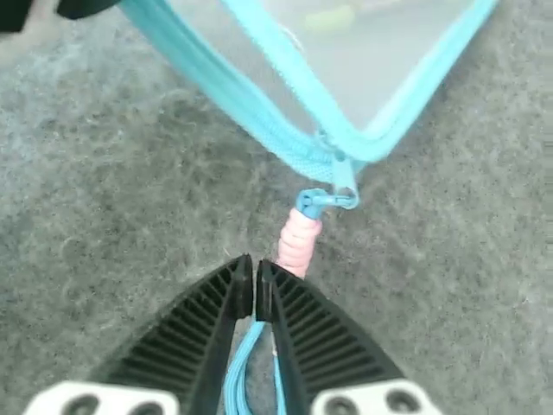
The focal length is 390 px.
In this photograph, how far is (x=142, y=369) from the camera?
8.3 cm

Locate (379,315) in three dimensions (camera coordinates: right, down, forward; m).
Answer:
(0.060, 0.063, 0.220)

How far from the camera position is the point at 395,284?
22.3 cm

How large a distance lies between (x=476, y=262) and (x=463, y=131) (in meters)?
0.078

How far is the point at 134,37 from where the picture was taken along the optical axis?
22.2 centimetres

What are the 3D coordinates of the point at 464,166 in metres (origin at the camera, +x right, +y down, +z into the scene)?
(0.115, -0.022, 0.236)

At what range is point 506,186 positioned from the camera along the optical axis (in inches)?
9.38

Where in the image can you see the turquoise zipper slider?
(336, 165)

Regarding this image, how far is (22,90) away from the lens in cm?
21.0

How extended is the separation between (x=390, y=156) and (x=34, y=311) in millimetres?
209

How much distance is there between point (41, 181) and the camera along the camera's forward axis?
0.674 feet

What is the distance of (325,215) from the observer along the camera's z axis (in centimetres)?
22.2

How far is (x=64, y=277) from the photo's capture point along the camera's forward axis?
202 mm

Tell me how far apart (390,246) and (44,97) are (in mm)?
207

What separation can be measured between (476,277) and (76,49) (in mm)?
260
